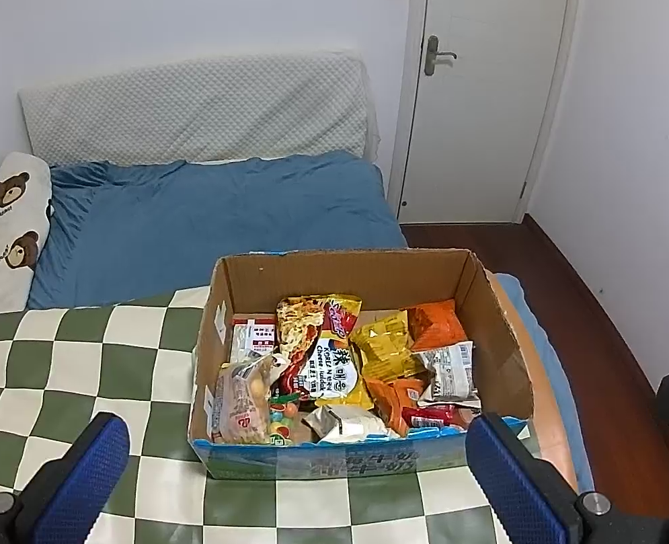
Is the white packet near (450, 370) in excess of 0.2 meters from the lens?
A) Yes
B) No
A)
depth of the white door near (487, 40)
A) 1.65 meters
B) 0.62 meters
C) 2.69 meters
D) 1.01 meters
A)
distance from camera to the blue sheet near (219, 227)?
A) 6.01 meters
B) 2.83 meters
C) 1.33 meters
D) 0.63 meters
C)
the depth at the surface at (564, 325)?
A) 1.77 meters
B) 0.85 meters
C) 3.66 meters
A)
